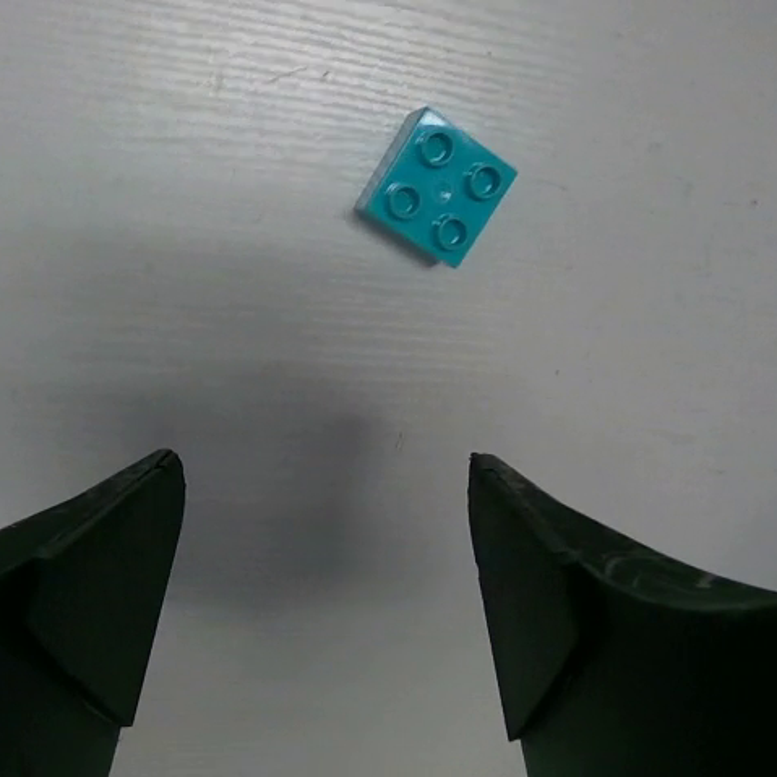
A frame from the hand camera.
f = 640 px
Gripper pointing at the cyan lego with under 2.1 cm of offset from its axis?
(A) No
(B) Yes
(A) No
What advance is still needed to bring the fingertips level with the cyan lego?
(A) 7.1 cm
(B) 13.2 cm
(A) 7.1 cm
